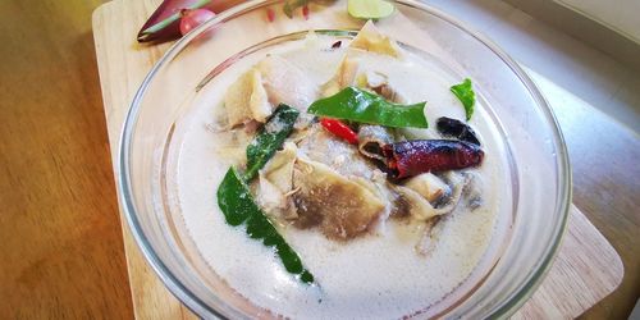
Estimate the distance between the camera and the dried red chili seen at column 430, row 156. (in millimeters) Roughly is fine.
353

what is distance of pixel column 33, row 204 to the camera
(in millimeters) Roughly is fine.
448

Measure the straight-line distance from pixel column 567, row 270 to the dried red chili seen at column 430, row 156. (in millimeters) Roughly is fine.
96

